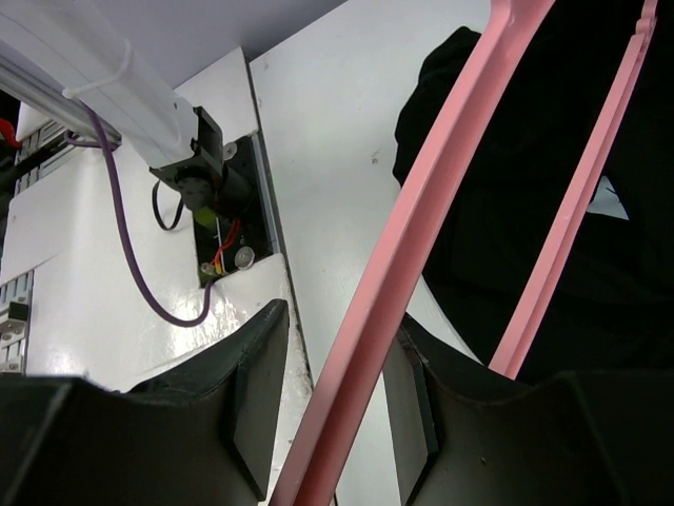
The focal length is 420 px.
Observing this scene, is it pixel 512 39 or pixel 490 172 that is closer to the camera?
pixel 512 39

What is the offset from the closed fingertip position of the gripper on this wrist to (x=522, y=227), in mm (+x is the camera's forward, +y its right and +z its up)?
(227, 172, 43)

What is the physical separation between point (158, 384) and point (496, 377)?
6.3 centimetres

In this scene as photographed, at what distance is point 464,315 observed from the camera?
1.261 ft

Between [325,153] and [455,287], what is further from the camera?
[325,153]

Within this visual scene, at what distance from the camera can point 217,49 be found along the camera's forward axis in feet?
2.198

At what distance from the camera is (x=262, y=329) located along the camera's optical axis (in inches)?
4.40

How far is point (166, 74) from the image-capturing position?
69.0 centimetres

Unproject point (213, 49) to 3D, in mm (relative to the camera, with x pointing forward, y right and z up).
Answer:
(668, -195, 328)

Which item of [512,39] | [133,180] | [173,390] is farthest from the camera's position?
[133,180]

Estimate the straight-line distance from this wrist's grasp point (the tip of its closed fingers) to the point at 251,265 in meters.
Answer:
0.385

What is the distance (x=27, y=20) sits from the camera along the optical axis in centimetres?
27.6

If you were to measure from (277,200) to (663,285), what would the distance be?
0.407m

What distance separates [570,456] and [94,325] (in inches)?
27.76

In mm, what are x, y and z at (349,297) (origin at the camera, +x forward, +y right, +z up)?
(451, 17, -50)

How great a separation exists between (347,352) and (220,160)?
1.335ft

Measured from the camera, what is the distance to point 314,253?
489mm

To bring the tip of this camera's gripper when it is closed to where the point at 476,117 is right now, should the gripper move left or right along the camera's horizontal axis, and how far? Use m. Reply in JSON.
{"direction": "right", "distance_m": 0.040}

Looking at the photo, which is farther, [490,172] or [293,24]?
[293,24]

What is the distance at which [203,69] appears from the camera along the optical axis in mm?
695

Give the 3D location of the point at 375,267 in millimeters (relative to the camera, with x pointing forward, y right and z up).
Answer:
(104, 11, -4)

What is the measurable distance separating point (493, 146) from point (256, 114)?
0.362 m

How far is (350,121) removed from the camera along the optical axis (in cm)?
53.1

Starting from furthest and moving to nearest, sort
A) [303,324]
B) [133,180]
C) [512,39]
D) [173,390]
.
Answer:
[133,180], [303,324], [512,39], [173,390]

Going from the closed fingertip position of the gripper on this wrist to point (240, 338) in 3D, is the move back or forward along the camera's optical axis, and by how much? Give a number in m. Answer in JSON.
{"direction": "back", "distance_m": 0.044}

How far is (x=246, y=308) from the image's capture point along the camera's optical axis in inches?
19.87
